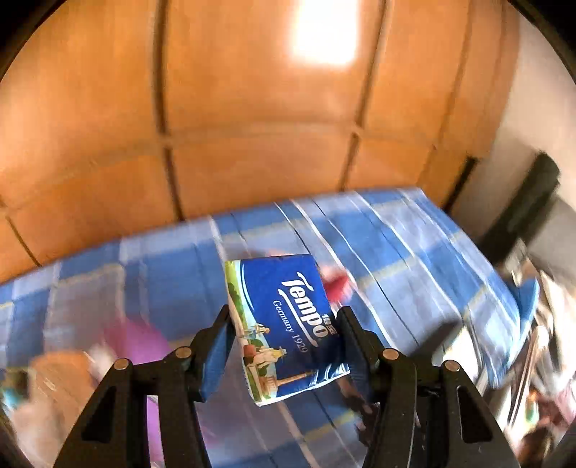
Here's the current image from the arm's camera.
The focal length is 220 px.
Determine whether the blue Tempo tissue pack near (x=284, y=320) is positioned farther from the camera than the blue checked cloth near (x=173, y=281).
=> No
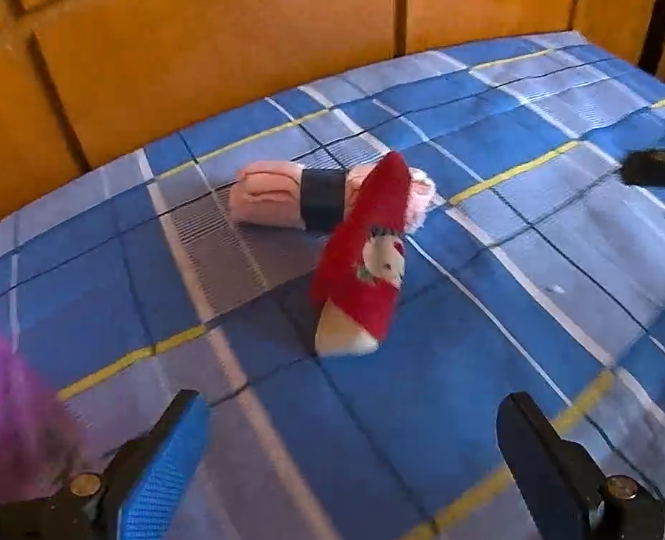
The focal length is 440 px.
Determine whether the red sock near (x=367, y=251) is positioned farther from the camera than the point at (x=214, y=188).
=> No
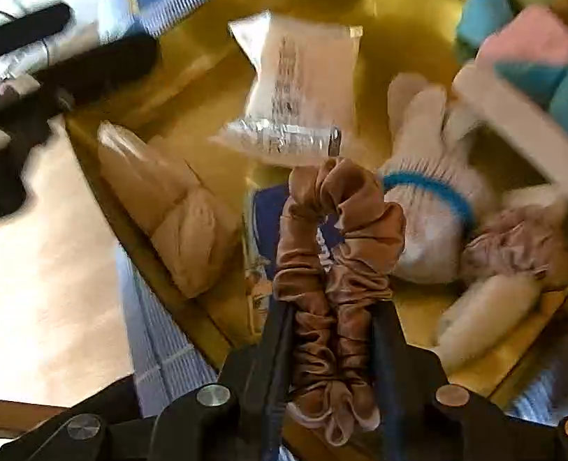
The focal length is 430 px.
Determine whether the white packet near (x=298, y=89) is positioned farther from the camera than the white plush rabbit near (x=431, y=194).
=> Yes
